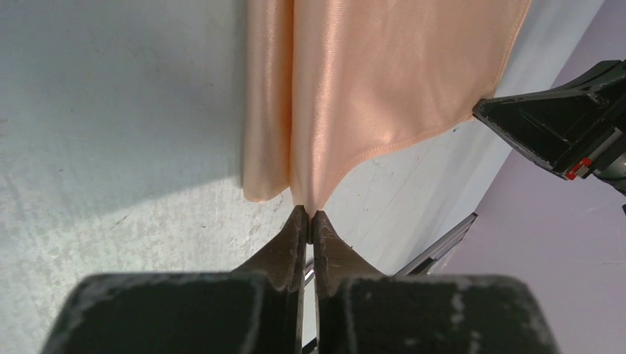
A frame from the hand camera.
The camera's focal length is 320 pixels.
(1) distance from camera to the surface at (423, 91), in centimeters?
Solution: 21.1 cm
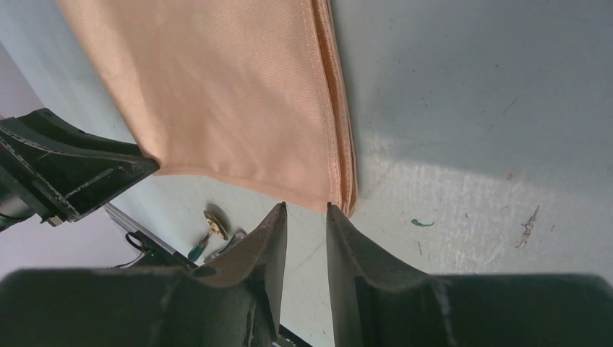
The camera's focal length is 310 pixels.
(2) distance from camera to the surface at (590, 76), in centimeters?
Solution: 8.9 cm
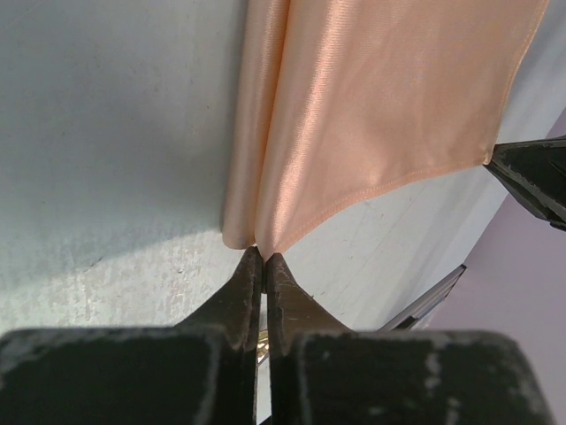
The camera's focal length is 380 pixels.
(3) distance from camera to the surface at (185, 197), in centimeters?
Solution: 12.8 cm
